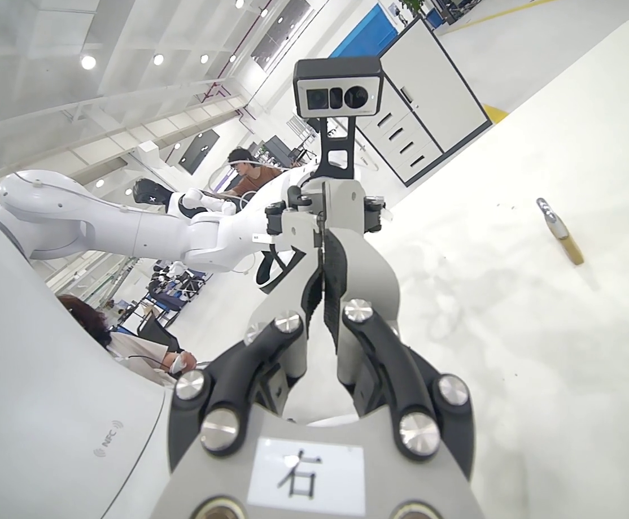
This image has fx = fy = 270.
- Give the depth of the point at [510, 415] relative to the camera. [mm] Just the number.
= 202
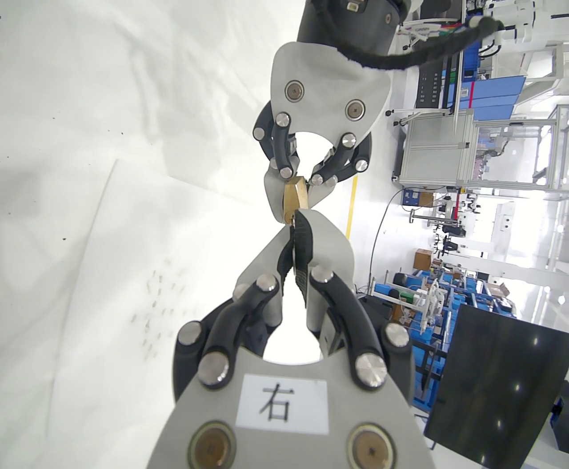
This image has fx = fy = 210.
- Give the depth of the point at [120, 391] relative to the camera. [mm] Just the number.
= 220
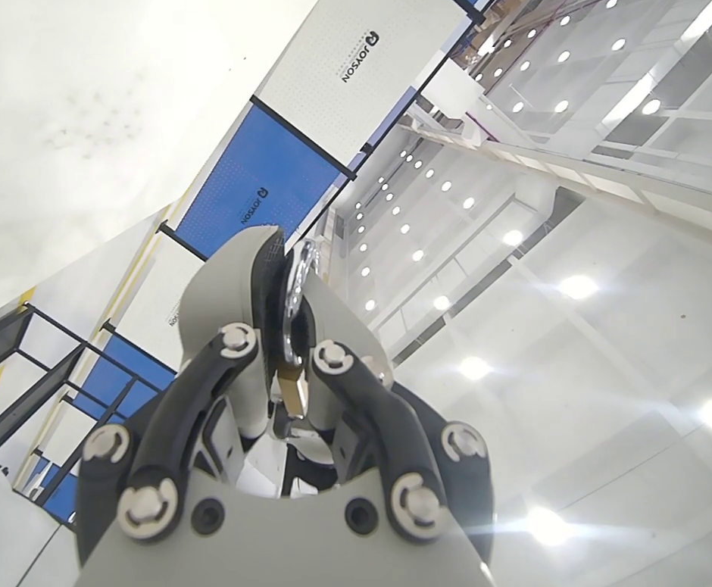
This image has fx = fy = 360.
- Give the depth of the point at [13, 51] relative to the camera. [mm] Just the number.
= 119
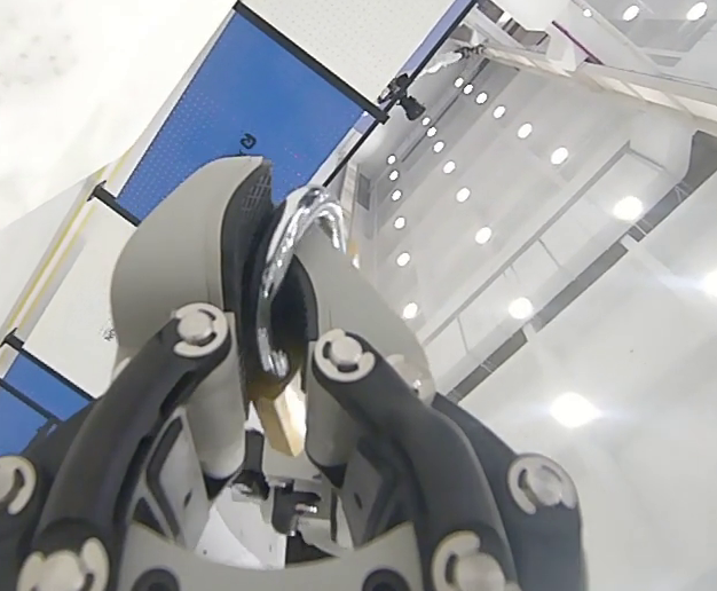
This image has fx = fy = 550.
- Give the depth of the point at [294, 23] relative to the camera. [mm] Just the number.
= 2988
